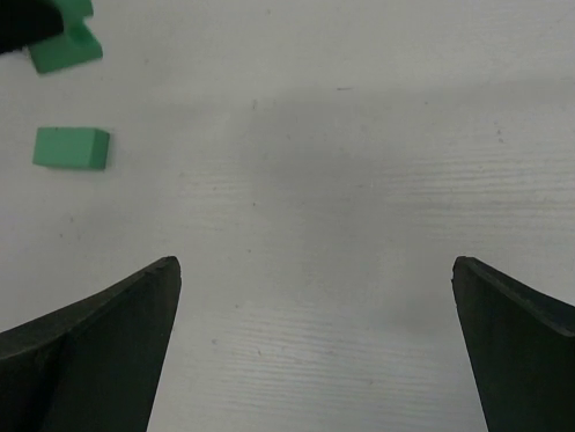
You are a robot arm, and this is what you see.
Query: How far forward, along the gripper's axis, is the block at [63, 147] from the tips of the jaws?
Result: 165 mm
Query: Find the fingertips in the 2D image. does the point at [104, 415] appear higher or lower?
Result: lower
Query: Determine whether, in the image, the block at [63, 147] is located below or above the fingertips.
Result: above
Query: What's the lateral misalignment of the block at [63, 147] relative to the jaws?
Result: left: 193 mm
